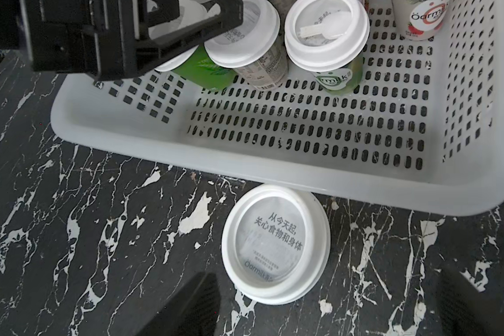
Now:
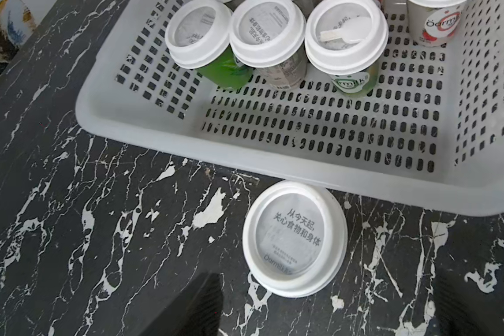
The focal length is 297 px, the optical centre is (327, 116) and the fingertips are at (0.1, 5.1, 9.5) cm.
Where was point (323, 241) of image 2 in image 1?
[305, 245]
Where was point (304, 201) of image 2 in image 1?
[285, 204]
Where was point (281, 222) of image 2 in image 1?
[262, 227]
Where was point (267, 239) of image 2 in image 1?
[248, 244]
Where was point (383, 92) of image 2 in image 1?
[370, 89]
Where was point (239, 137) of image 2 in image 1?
[225, 140]
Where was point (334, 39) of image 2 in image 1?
[313, 35]
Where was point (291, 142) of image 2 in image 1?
[277, 143]
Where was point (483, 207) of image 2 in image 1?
[465, 206]
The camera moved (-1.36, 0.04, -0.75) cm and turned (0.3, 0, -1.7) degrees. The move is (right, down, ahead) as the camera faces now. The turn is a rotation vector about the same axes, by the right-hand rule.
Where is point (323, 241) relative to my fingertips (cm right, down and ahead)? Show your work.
In image 1: (305, 245)
Lens distortion: small
Without the rotation = (305, 245) rotated by (-0.3, 0, 1.7) degrees = (301, 246)
Shift in x = 301 - 323 = -22 px
Pixels from centre = 301 - 327 = -26 px
Depth = (focal length * move right - pixels from centre * move ahead) / shift = (297 * (-1.36) - (-26) * (-0.75)) / (-22) = (-403.92 - 19.5) / (-22) = -423.42 / (-22) = 19.2 cm
Right of the camera ~ -0.2 cm
Down from the camera ~ 7.6 cm
From the fingertips = (right, down, depth) - fingertips = (-0.2, 7.6, 19.2) - (0.1, 5.1, 9.5) = (-0.3, 2.5, 9.7) cm
Between the fingers? no
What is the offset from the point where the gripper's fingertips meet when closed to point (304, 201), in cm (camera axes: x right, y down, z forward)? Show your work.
In image 1: (285, 204)
Lens distortion: small
Without the rotation = (285, 204) rotated by (-0.3, 0, 1.7) degrees = (282, 204)
Shift in x = 282 - 304 = -22 px
Pixels from centre = 282 - 327 = -45 px
Depth = (focal length * move right - pixels from centre * move ahead) / shift = (297 * (-1.36) - (-45) * (-0.75)) / (-22) = (-403.92 - 33.75) / (-22) = -437.67 / (-22) = 19.9 cm
Right of the camera ~ -1.6 cm
Down from the camera ~ 5.3 cm
From the fingertips = (right, down, depth) - fingertips = (-1.6, 5.3, 19.9) - (0.1, 5.1, 9.5) = (-1.7, 0.2, 10.4) cm
Between the fingers? no
